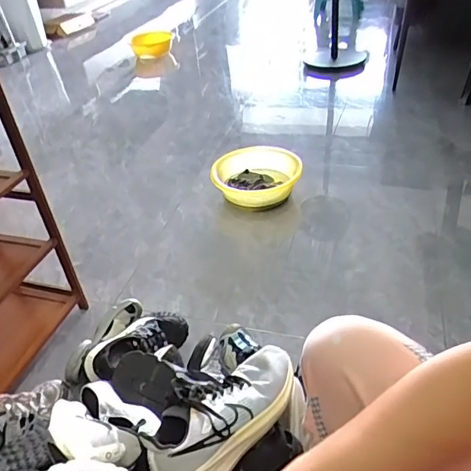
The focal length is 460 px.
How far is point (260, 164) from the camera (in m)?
1.436
